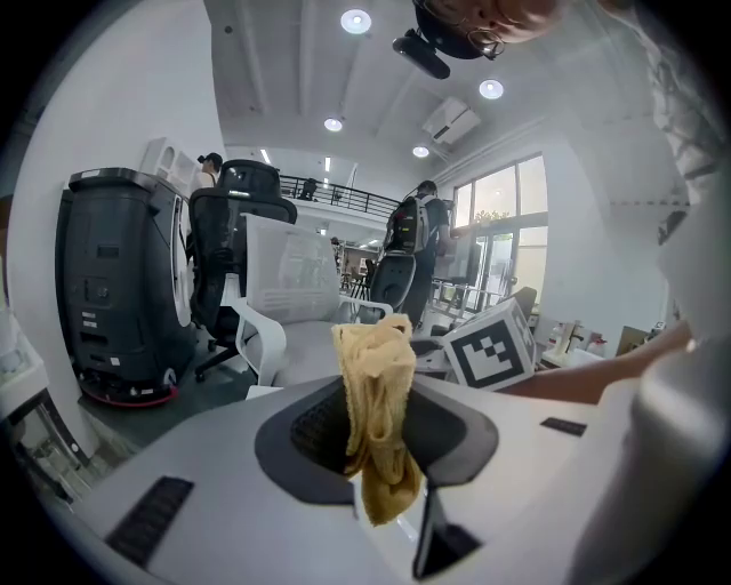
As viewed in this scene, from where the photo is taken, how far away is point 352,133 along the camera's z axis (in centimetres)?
462.0

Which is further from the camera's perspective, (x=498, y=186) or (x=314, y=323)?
(x=498, y=186)

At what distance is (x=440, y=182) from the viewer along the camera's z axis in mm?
5309

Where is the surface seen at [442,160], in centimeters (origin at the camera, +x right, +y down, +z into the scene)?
(259.1, -455.4, 495.5)

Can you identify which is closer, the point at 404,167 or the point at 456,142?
the point at 456,142

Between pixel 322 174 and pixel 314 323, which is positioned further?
pixel 322 174

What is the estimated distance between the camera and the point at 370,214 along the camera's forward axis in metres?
5.647

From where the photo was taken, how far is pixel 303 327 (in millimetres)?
705

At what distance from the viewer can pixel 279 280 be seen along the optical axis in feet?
2.064

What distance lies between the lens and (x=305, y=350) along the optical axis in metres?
0.530

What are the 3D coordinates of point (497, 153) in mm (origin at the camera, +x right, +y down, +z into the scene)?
(3528, -3747, 3321)

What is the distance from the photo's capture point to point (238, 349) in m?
0.518

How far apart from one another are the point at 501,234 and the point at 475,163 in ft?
7.857

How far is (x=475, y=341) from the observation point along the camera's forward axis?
0.431 ft

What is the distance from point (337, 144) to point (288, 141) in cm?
166.2

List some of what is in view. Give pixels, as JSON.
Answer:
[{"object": "crumpled yellow cloth", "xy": [374, 423]}]

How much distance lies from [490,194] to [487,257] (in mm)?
1894
